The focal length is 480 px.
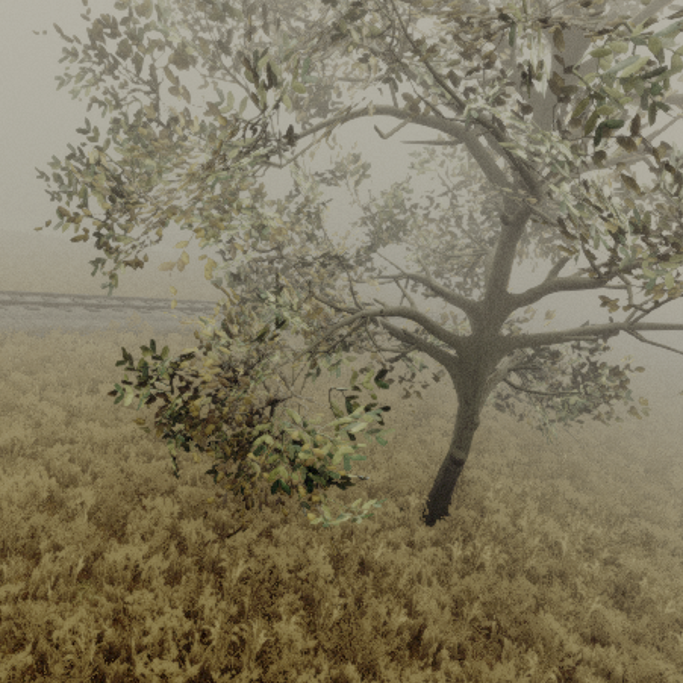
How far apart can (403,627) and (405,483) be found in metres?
4.04

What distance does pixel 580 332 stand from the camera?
9.07 meters

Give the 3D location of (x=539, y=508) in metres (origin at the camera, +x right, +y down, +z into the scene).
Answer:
(4.19, 3.54, 11.26)

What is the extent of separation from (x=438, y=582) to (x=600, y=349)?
8235 mm

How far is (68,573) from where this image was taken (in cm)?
620

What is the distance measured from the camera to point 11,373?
1094cm

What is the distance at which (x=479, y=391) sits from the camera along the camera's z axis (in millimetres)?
9516

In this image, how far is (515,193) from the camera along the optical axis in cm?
905

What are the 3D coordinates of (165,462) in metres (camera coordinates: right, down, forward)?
(-3.41, 2.31, 9.18)

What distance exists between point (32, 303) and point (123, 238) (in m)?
12.7

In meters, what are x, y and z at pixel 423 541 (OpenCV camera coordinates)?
(1.43, 3.60, 9.31)

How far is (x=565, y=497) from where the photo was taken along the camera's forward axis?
1224 cm

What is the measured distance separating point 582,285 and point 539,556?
15.9ft

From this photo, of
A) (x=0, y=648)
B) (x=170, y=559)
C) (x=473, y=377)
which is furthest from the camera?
(x=473, y=377)

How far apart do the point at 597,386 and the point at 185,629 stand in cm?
991

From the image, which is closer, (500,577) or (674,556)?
(500,577)

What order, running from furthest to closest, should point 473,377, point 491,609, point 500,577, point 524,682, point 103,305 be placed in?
point 103,305 > point 473,377 > point 500,577 > point 491,609 > point 524,682

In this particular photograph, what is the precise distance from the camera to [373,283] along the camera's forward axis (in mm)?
11103

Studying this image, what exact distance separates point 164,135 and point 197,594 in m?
6.54

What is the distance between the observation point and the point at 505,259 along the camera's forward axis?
923 cm

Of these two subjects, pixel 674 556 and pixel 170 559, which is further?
pixel 674 556

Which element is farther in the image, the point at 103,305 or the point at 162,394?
the point at 103,305
